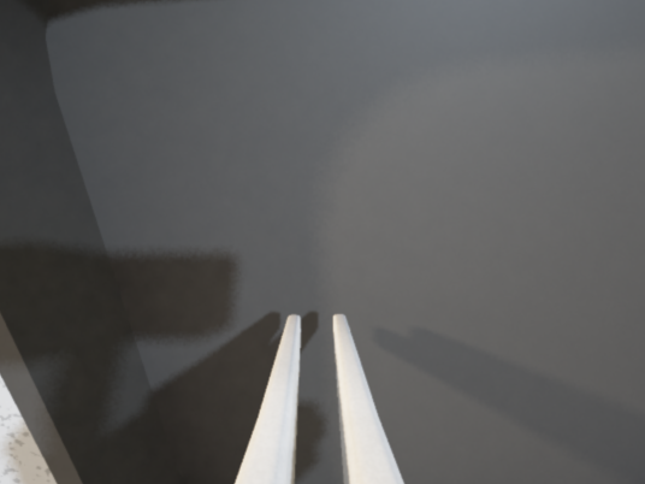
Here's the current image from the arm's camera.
camera to pixel (506, 157) distance pls
1: 4.7 in 2: 2.3 in 3: 1.1 in
Answer: 1: 4.7 in
What's the depth to pixel (368, 204)?
1: 4.9 in 2: 3.2 in
Answer: 1: 4.9 in
Quick one: depth of the tray at (321, 188)?
1: 2.0 in 2: 3.1 in 3: 4.8 in
Answer: 3: 4.8 in
